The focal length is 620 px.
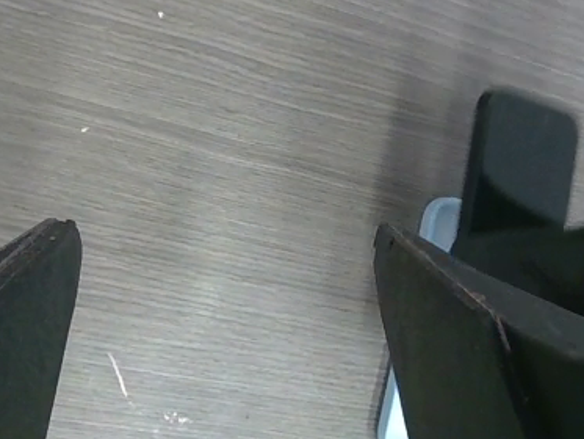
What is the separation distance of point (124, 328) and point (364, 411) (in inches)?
5.66

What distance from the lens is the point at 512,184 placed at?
30.7 cm

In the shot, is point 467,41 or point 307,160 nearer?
point 307,160

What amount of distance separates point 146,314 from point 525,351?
0.260m

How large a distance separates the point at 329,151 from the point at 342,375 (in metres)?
0.125

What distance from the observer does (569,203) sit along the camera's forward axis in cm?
32.3

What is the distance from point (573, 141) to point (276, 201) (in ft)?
0.518

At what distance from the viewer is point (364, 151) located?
35.5 centimetres

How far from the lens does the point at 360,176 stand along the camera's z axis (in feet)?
1.164

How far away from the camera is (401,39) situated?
361 mm

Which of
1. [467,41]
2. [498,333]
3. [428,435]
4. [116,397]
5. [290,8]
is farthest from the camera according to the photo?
[467,41]

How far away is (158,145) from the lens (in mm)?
315

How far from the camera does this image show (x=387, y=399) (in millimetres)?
363

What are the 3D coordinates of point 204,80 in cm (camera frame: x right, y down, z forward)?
(-4.7, -7.4, 32.2)

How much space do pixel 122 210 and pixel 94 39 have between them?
0.089 meters

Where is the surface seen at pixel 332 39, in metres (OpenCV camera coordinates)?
(0.023, -0.102, 0.346)

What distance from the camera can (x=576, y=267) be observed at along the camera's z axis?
23.6cm

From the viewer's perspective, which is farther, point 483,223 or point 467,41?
point 467,41

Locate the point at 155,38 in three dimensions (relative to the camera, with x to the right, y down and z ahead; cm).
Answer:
(-7.2, -9.5, 31.2)

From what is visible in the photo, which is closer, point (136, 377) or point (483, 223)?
point (483, 223)

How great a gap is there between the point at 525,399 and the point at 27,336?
0.083m

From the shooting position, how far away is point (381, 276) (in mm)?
147

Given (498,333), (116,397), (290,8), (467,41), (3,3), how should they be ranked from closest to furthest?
(498,333), (3,3), (116,397), (290,8), (467,41)
